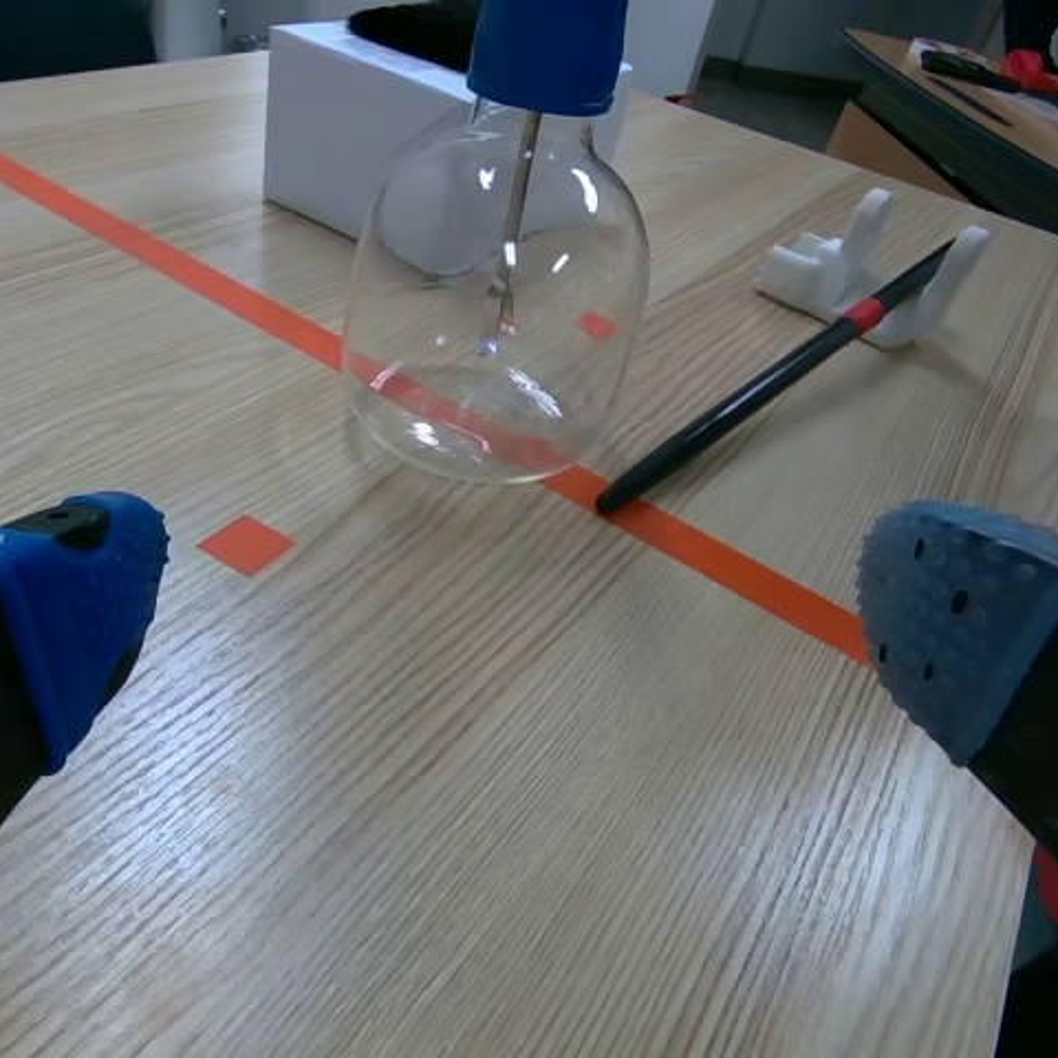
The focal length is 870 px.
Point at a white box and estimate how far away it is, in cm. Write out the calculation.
Pixel: (355, 100)
Edge pixels: (308, 215), (381, 48)
Apparent span = √((381 - 308)² + (215 - 48)²) = 182 px
Physical span ≈ 8.2 cm
Depth = focal length × physical span / apparent span = 870 × 8.2 / 182 = 39.2 cm
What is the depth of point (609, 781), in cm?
20.4
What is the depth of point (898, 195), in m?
0.625
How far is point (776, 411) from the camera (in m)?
0.353
